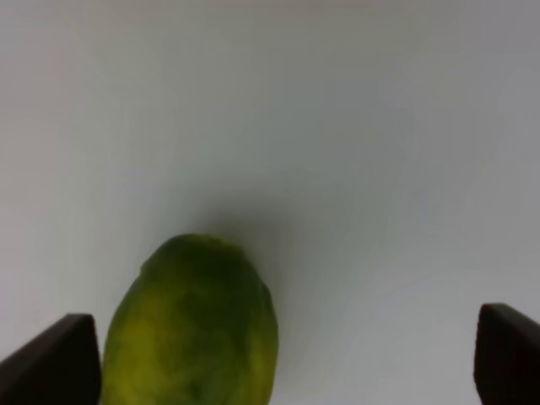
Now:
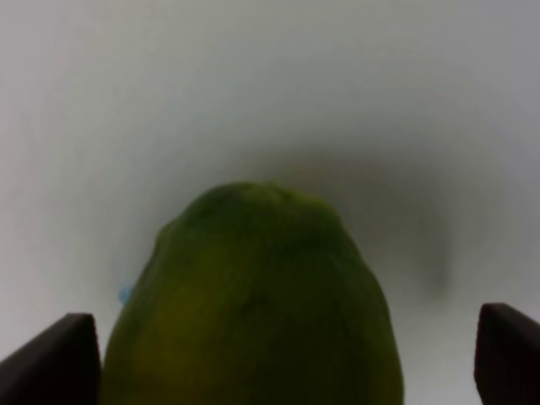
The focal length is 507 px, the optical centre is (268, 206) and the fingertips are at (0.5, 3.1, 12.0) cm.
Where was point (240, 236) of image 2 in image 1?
[183, 260]
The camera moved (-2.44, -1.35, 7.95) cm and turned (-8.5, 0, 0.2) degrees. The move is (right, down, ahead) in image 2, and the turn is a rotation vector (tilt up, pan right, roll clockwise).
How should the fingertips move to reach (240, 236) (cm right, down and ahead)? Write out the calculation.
In image 1: (183, 260)
Lens distortion: small
Without the rotation = (183, 260) rotated by (8.5, 0, -0.2) degrees = (183, 185)
Shift in x = 183 - 240 = -57 px
Pixels from centre = 183 - 268 = -85 px
Depth = (focal length * move right - pixels from centre * move ahead) / shift = (507 * (-2.44) - (-85) * 7.95) / (-57) = (-1237.08 - (-675.75)) / (-57) = -561.33 / (-57) = 9.8 cm
Right of the camera = (x - centre x) * depth / focal length = (240 - 268) * 9.8 / 507 = -0.5 cm
Down from the camera = (y - centre y) * depth / focal length = (236 - 206) * 9.8 / 507 = 0.6 cm
Offset = (right, down, depth) - fingertips = (-0.5, 0.6, 9.8) - (0.5, 3.1, 12.0) = (-1.0, -2.5, -2.2) cm
Is that point where the fingertips would close? no
